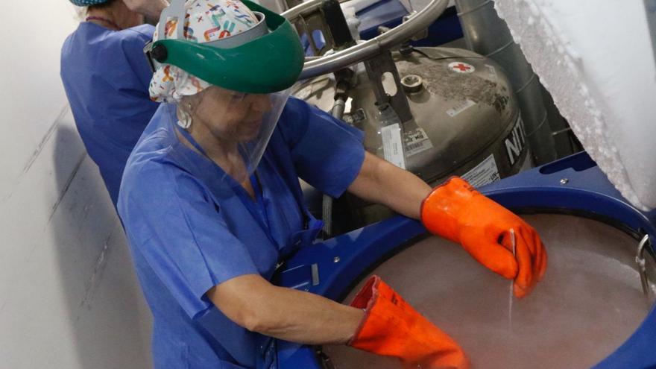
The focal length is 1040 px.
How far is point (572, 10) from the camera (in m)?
1.370
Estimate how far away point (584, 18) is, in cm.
136.6
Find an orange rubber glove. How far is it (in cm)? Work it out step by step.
Location: (485, 232)
Edge pixels: (431, 191), (542, 275)
Apparent size = sqrt((542 - 431)^2 + (275 - 191)^2) = 139 px
Physical size ≈ 25.9 cm
Distance = focal length * physical size / apparent size = 1040 * 25.9 / 139 = 193.8 cm
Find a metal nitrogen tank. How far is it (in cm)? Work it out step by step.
Location: (438, 121)
Edge pixels: (295, 94), (521, 121)
Apparent size = sqrt((521 - 295)^2 + (121 - 94)^2) = 228 px
Physical size ≈ 51.8 cm
Distance = focal length * physical size / apparent size = 1040 * 51.8 / 228 = 236.3 cm
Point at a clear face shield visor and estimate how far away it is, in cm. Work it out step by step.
Location: (230, 127)
Edge pixels: (178, 126), (273, 127)
Apparent size = sqrt((273 - 178)^2 + (127 - 126)^2) = 95 px
Physical size ≈ 17.1 cm
Distance = focal length * physical size / apparent size = 1040 * 17.1 / 95 = 187.2 cm
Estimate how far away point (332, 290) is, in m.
1.962
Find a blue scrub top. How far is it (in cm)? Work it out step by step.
Location: (108, 93)
Edge pixels: (103, 27), (115, 203)
Apparent size = sqrt((115 - 103)^2 + (203 - 27)^2) = 176 px
Physical size ≈ 43.6 cm
Distance = focal length * physical size / apparent size = 1040 * 43.6 / 176 = 257.6 cm
